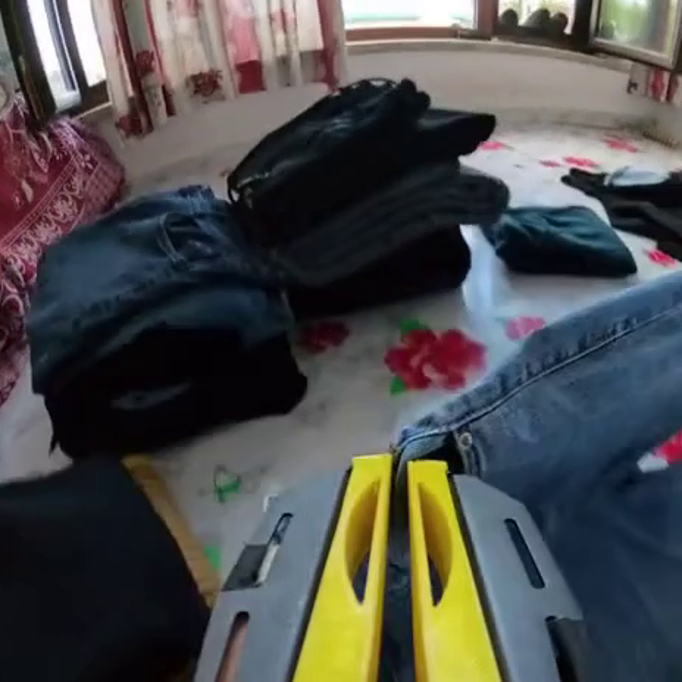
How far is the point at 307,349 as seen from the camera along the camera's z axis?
59.5 cm

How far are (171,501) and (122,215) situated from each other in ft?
1.27

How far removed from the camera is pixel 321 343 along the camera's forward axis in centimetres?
60.2

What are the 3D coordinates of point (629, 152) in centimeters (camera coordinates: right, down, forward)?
(102.5, -79.4, 128.5)

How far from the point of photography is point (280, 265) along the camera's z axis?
0.51 meters

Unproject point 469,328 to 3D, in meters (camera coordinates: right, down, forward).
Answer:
(0.183, -0.023, 0.584)

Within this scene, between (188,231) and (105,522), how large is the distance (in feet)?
1.11

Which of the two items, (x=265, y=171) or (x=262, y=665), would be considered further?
(x=265, y=171)

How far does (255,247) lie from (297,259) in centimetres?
5.3

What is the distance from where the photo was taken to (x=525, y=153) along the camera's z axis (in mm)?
1184

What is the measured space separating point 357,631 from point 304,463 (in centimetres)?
39.8

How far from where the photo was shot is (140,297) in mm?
421

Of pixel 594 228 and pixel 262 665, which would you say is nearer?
pixel 262 665

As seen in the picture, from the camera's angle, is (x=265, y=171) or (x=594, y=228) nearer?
(x=265, y=171)

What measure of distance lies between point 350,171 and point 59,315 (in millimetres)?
365

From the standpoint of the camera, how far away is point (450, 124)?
1.636ft

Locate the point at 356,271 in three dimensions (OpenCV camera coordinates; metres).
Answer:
(0.018, -0.089, 0.534)

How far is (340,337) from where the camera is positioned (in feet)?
1.99

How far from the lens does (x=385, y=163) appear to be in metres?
0.49

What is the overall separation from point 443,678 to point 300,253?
49.6 cm

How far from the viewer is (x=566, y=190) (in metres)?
0.94

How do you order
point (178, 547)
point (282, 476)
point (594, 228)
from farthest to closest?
point (594, 228), point (282, 476), point (178, 547)

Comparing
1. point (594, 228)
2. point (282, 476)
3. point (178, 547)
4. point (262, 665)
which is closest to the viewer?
point (262, 665)
